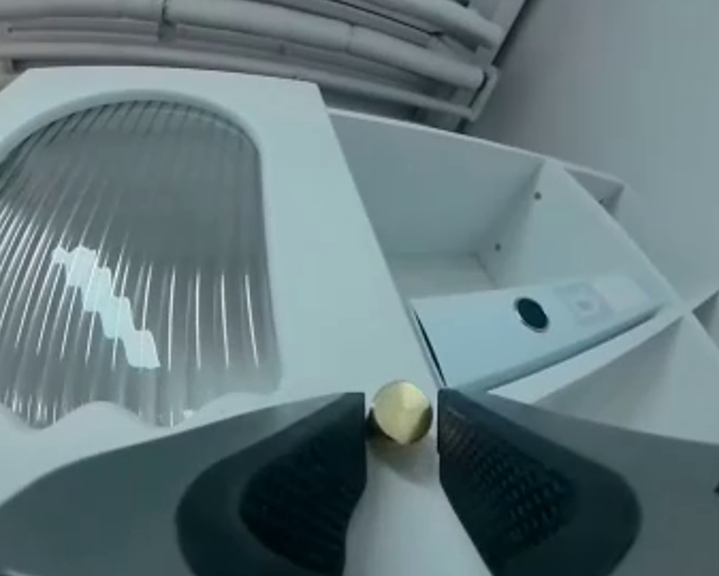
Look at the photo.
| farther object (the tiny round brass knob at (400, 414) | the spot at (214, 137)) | spot at (214, 137) |
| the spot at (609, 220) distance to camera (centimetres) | 39 |
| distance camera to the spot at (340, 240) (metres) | 0.16 |
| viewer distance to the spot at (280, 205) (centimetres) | 16 |
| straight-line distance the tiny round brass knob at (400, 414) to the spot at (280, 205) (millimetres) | 115 |
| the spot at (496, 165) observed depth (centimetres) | 45 |
